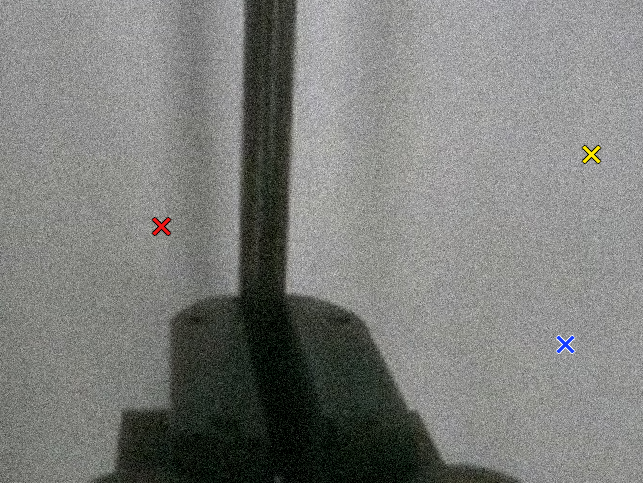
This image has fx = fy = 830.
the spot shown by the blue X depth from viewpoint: 145 mm
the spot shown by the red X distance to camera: 130 mm
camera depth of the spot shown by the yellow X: 139 mm
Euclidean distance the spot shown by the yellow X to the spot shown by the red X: 68 mm
